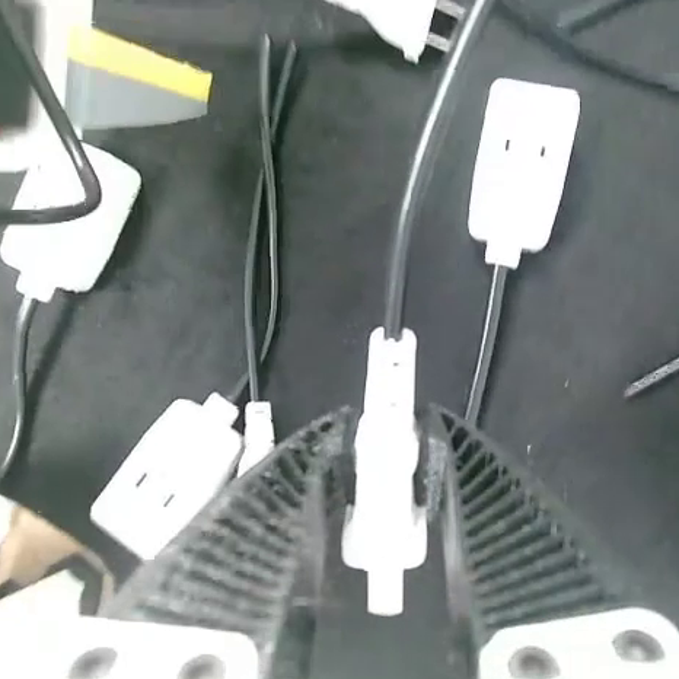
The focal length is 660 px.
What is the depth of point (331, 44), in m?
0.24
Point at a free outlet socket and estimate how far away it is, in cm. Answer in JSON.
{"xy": [522, 153], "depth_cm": 21.8}
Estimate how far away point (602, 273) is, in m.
0.23
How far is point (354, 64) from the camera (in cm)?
24.1
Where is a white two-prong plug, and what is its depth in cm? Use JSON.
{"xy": [386, 488], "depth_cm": 12.3}
